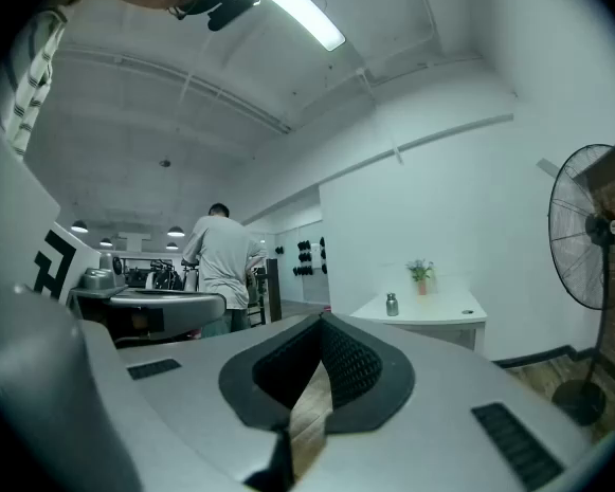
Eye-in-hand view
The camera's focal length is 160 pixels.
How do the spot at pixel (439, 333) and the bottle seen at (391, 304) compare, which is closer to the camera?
spot at pixel (439, 333)
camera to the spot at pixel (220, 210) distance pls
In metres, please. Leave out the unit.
1.38
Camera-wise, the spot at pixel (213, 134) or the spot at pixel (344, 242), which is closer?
spot at pixel (344, 242)
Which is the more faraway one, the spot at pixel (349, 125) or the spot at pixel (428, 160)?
spot at pixel (349, 125)
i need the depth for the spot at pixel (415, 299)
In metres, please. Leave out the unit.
1.06
